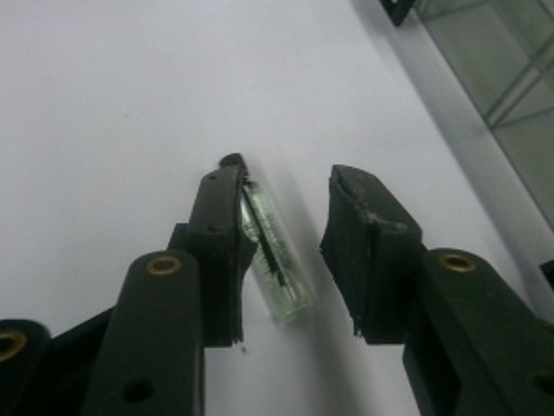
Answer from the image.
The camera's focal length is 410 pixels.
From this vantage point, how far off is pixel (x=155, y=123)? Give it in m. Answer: Roughly 0.137 m
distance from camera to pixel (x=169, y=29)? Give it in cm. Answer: Roughly 15.1 cm
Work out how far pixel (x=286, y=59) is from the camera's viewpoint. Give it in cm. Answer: Roughly 14.6 cm
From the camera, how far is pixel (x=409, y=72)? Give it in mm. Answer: Roughly 144 mm
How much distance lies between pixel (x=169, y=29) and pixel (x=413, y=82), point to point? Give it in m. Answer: Roughly 0.090 m
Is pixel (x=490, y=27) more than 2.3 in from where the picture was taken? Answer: Yes
